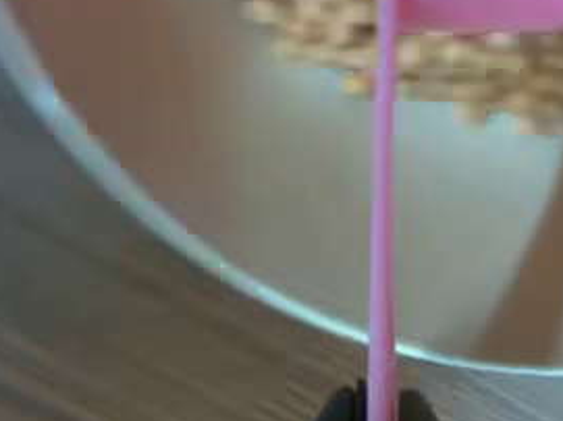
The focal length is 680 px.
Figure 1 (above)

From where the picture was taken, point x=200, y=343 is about 28 centimetres away.
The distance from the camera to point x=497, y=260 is 13 centimetres.
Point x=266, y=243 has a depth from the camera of 12 centimetres.
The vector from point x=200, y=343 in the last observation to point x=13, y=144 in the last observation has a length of 10 centimetres.
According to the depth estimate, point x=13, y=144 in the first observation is 25 centimetres from the camera.
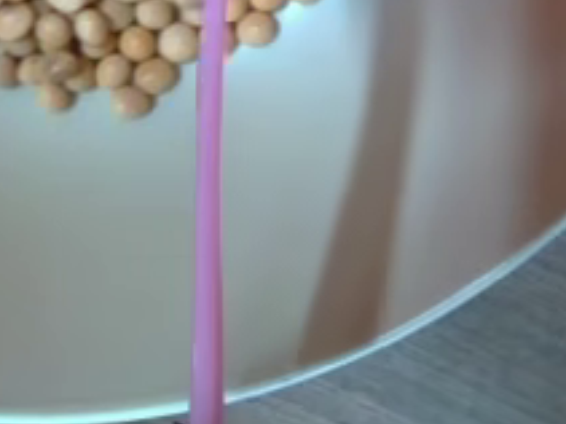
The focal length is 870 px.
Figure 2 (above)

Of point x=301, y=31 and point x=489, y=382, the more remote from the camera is point x=489, y=382.
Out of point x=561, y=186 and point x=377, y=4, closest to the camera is point x=561, y=186.
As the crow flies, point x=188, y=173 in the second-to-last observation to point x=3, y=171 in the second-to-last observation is 16 centimetres.
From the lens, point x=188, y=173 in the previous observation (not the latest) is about 12 centimetres away.
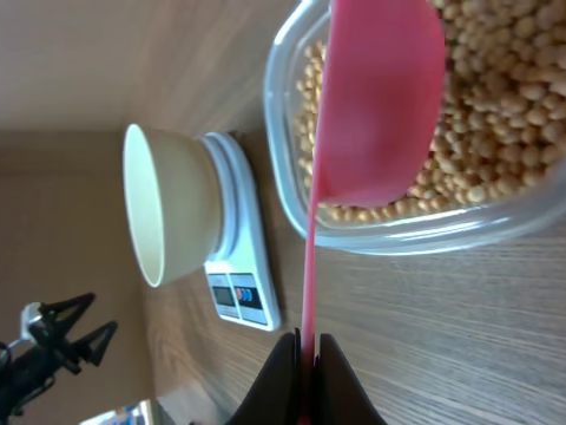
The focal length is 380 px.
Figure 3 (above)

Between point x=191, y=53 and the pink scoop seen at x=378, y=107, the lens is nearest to the pink scoop seen at x=378, y=107.
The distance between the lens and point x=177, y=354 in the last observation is 82 centimetres.
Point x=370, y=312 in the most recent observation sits 27 centimetres from the camera.
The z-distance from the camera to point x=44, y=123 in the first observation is 24 centimetres.
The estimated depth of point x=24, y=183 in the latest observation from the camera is 105 centimetres.
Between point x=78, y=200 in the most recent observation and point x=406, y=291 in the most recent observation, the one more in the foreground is point x=406, y=291 in the most recent observation.
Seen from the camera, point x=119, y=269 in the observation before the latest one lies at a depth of 14 centimetres.
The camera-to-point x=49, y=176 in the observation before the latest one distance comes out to 15 centimetres.
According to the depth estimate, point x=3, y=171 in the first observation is 26 centimetres from the camera.
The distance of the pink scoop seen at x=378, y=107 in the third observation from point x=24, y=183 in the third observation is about 118 centimetres.
